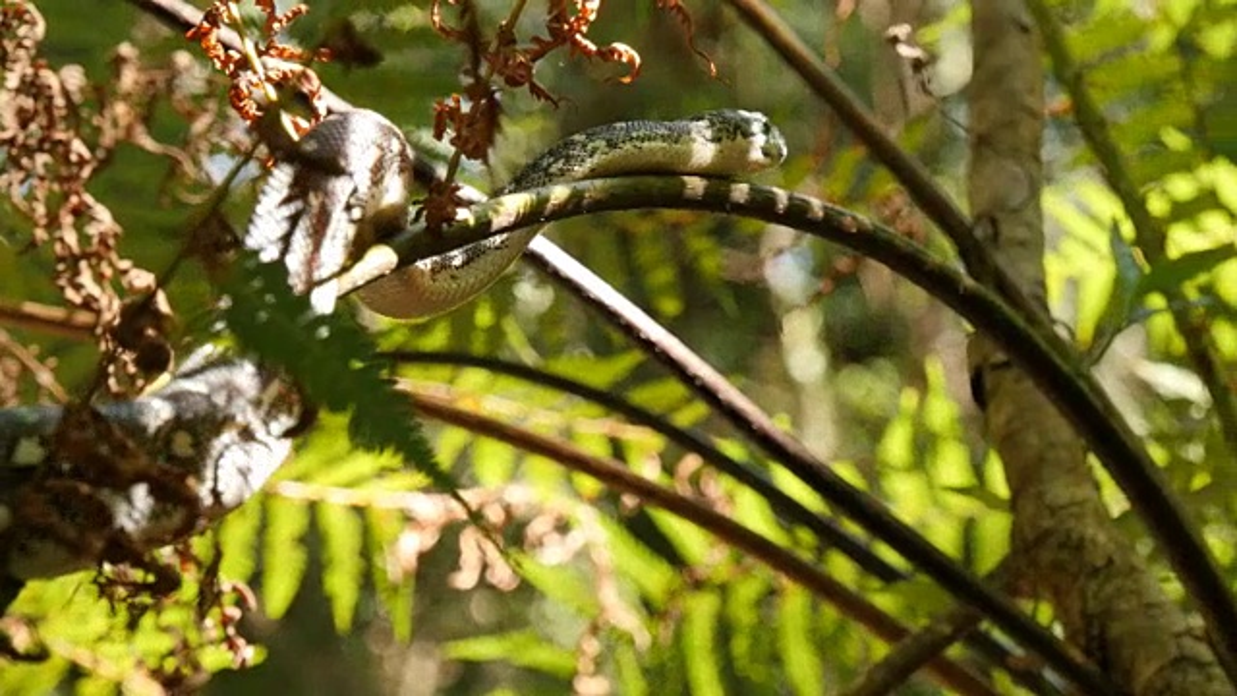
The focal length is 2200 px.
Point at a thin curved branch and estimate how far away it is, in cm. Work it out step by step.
Location: (915, 269)
Edge pixels: (404, 231), (1232, 602)
Size in the image = sqrt((1232 - 404)^2 + (602 - 231)^2) = 907 px
Real size ≈ 48.8 cm
Depth = focal length * real size / size in the image = 2200 * 48.8 / 907 = 118.4 cm
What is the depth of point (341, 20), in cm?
106.2
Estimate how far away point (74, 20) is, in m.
1.578
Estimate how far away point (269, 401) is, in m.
1.127
